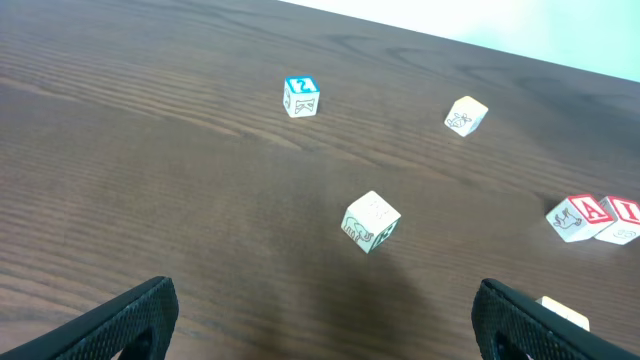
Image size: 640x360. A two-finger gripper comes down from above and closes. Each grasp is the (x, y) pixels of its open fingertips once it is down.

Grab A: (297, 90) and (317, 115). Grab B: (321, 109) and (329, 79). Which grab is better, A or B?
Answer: A

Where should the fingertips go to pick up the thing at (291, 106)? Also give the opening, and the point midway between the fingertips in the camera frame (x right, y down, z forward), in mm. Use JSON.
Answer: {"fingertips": [[274, 105], [322, 101]], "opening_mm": 54, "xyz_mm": [-25, -82, 349]}

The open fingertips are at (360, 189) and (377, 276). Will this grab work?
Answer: Yes

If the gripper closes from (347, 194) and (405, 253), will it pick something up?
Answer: Yes

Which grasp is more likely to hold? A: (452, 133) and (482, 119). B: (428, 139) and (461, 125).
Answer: A

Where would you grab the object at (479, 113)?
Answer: [[436, 105], [490, 140]]

